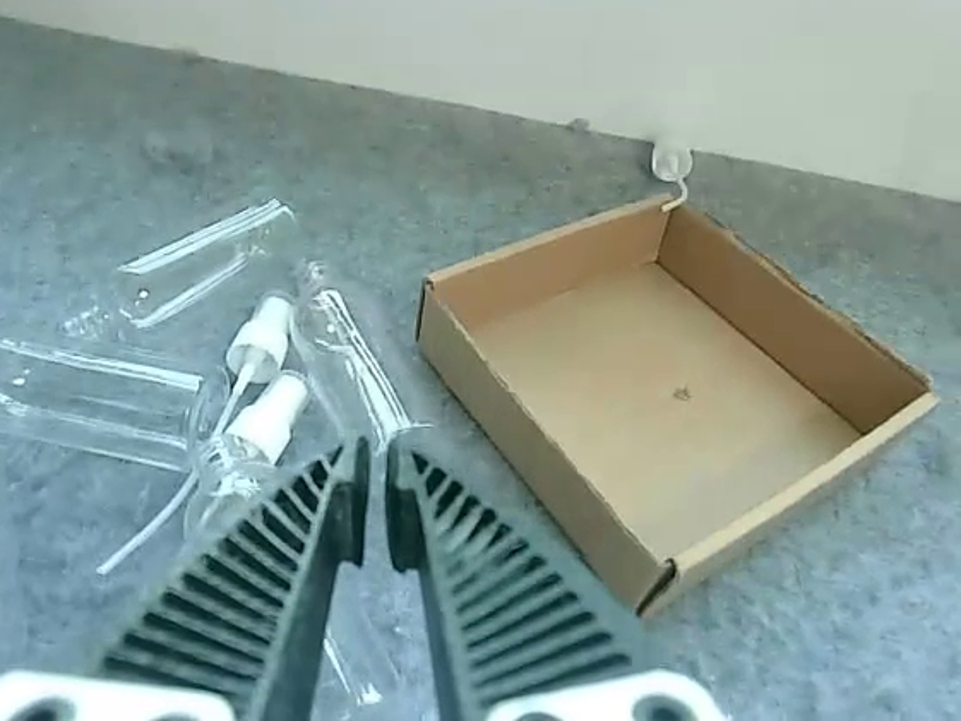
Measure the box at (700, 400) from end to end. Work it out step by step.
Real span: about 15.7 cm
Edge pixels: (562, 227), (788, 509)
Span in pixels = sqrt((788 - 562)^2 + (509 - 227)^2) = 361 px
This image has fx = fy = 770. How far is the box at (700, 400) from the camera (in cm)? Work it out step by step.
Depth = focal length * real span / span in pixels = 770 * 15.7 / 361 = 33.5 cm
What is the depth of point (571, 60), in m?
0.486
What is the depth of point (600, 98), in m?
0.499
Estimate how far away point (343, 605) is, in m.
0.272
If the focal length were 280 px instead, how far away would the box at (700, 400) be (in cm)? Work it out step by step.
Depth = focal length * real span / span in pixels = 280 * 15.7 / 361 = 12.2 cm
